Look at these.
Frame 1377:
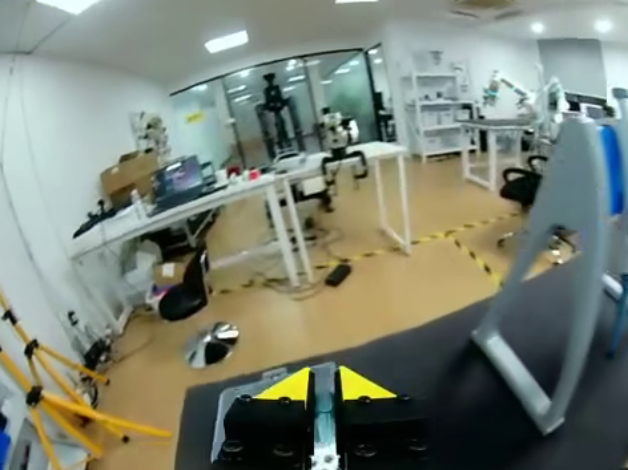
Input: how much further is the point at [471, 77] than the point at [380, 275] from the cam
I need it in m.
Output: ~2.02 m
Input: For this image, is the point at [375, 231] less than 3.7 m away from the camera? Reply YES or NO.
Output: YES
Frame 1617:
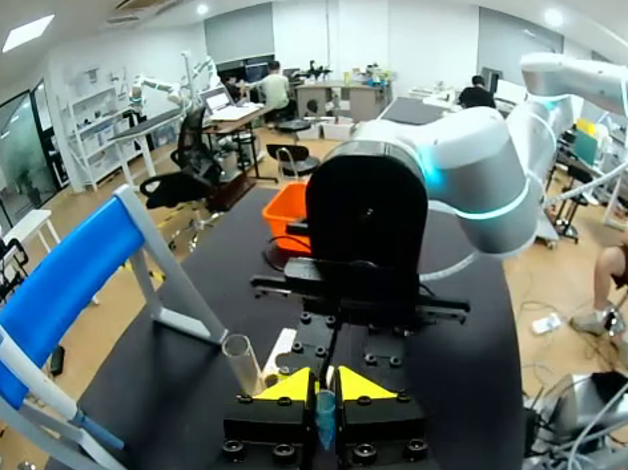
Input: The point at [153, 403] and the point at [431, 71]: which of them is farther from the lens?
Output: The point at [431, 71]
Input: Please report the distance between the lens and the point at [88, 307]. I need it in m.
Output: ~1.46 m
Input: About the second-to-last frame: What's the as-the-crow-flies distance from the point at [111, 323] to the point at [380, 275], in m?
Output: ~2.11 m
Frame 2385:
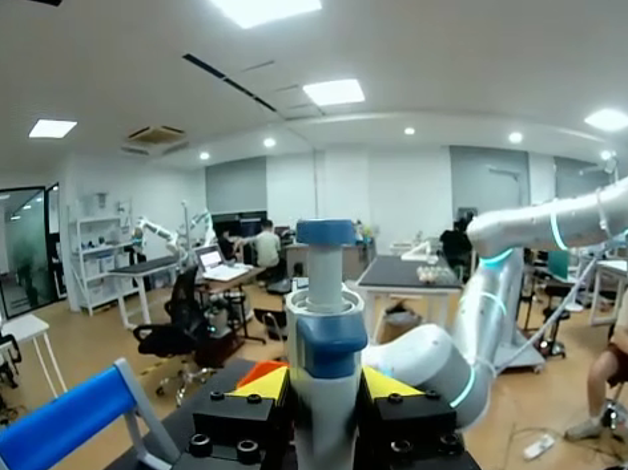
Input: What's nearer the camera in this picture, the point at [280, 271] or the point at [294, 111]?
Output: The point at [294, 111]
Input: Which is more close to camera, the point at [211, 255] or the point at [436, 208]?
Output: The point at [211, 255]
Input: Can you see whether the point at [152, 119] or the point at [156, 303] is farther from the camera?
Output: The point at [156, 303]
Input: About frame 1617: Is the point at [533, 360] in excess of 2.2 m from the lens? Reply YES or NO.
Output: NO
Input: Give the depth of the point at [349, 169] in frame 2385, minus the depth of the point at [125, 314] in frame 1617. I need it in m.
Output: 3.76 m
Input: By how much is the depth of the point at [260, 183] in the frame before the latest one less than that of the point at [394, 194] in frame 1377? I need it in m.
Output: 0.42 m
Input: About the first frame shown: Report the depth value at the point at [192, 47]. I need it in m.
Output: ~3.29 m
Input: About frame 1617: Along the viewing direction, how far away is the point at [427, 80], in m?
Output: ~4.07 m
